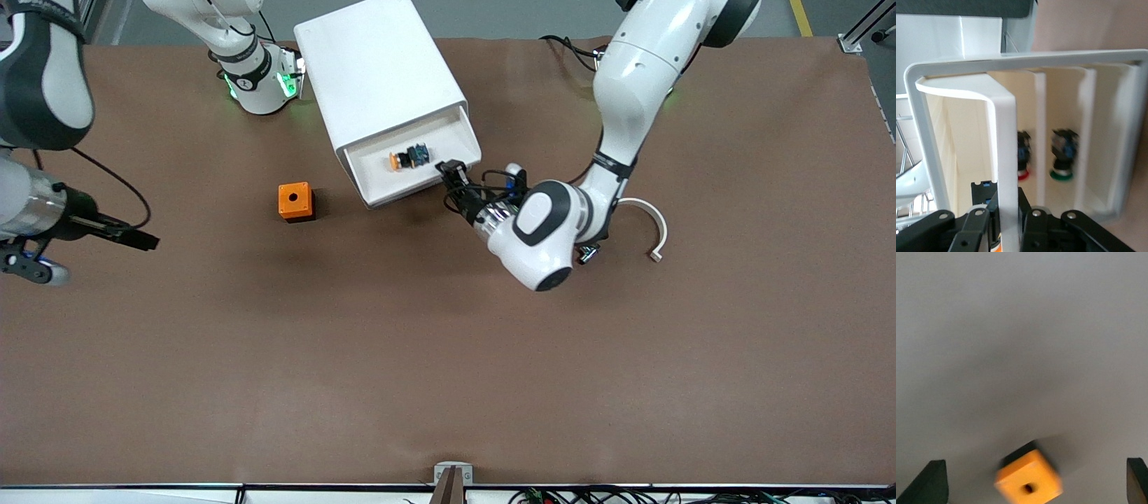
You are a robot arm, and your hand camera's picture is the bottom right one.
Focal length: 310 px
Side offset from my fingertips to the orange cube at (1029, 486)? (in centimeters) Approximately 3.1 centimeters left.
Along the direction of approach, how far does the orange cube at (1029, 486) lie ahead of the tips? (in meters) Estimated 0.314 meters.
